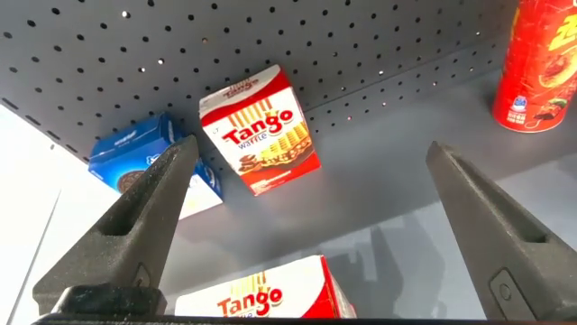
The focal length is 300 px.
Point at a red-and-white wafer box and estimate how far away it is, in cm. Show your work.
Location: (261, 131)
Edges: (220, 151), (302, 114)
Size in pixels = √((302 - 220)² + (151 - 114)²) = 90 px
Real size ≈ 10.3 cm
Distance = focal length · real size / size in pixels = 300 · 10.3 / 90 = 34.3 cm
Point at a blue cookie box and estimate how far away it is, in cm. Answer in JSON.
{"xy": [134, 162], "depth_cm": 33.2}
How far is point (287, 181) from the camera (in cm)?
40.5
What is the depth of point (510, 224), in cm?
8.0
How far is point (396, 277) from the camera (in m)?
0.285
